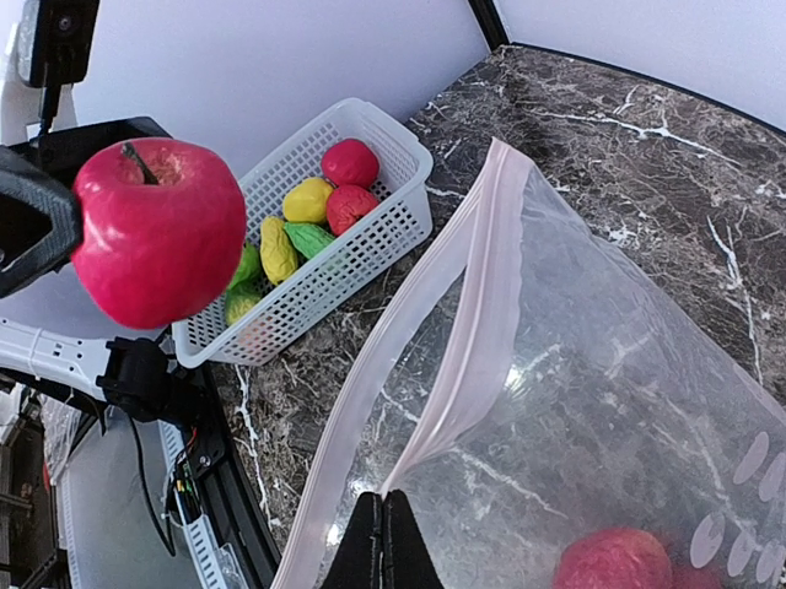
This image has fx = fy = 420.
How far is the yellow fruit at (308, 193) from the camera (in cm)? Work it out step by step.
Real span ≈ 6.0 cm
Endpoints: (302, 222), (312, 178)
Span in the image = √((312 − 302)² + (222 − 178)²) = 45 px
Depth = focal length × real span / span in the image = 420 × 6.0 / 45 = 56.0 cm
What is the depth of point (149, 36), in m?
0.423
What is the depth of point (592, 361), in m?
0.317
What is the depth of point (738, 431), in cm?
22.5
